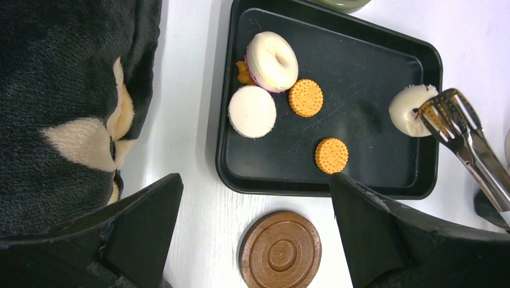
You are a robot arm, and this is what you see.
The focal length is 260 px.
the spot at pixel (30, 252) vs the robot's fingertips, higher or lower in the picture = lower
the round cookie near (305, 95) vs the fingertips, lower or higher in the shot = higher
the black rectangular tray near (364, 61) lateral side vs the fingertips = right
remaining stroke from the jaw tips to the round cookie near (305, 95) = 177 mm
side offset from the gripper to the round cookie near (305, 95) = 62 mm to the right
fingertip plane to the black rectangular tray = 254 mm
